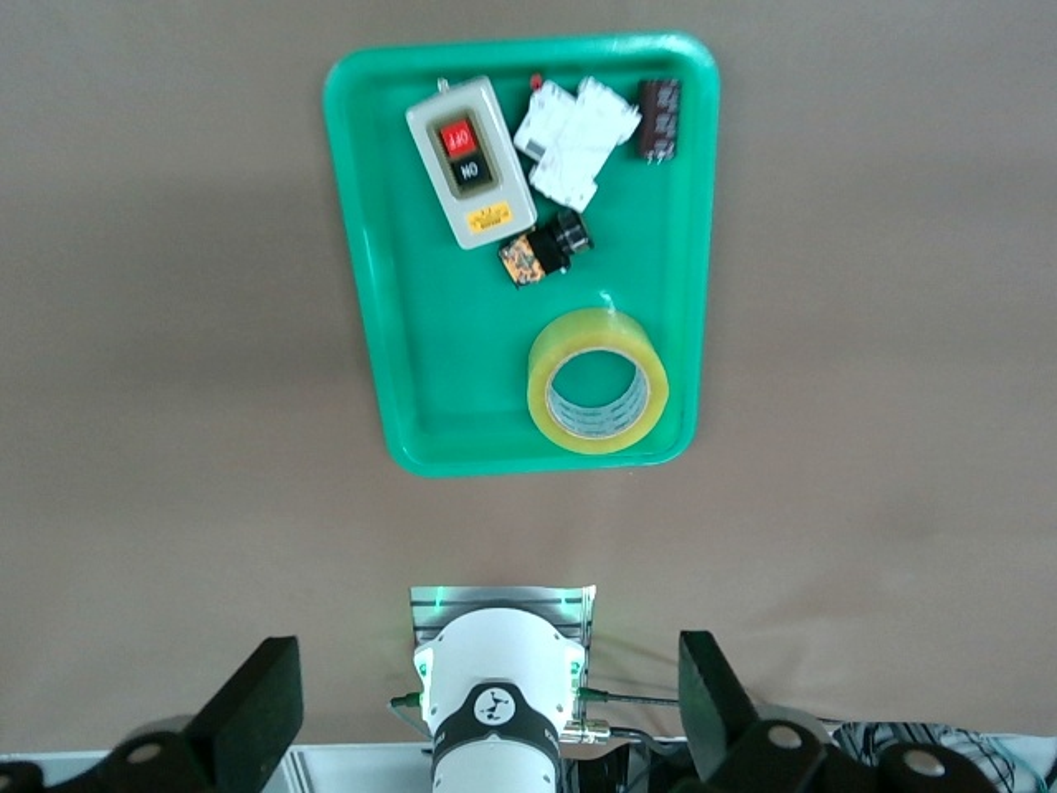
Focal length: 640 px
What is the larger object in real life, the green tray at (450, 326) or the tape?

the green tray

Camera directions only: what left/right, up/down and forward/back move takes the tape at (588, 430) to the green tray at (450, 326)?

114 millimeters to the left / 85 millimeters up / 10 millimeters back

